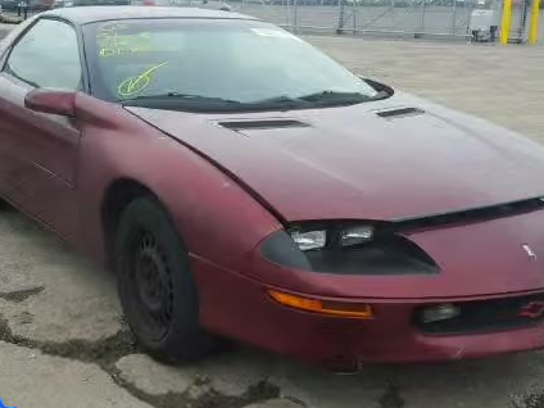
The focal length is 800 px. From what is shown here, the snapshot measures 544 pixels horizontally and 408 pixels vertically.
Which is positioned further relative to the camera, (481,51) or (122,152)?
(481,51)

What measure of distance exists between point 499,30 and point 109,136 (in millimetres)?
21465

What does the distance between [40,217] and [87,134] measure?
2.38ft

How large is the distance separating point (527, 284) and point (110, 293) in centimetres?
199

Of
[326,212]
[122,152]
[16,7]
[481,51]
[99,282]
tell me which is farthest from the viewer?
[16,7]

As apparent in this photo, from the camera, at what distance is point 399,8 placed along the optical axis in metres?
25.6

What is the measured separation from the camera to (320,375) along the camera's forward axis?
307cm

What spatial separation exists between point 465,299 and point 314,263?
0.50m

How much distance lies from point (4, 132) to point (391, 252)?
247 cm

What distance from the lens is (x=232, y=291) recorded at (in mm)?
2720

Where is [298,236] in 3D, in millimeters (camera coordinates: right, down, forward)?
(87, 108, 2650)

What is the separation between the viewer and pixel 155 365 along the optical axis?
10.2 ft

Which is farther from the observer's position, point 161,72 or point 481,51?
point 481,51

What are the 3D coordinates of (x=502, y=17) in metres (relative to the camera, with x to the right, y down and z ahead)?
(6.56, -5.32, 22.59)

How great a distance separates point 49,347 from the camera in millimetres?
3285

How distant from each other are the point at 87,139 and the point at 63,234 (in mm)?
557

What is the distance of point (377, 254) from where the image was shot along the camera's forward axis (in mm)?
2670

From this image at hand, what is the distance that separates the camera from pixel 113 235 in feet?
11.1

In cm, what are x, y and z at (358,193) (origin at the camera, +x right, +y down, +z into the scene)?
(30, -4, 275)

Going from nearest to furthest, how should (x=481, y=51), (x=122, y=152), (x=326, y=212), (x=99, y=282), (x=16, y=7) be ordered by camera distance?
(x=326, y=212), (x=122, y=152), (x=99, y=282), (x=481, y=51), (x=16, y=7)

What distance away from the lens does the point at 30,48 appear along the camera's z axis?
4.50 m

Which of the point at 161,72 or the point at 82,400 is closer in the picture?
the point at 82,400

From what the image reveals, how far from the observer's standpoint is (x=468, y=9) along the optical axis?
2368cm
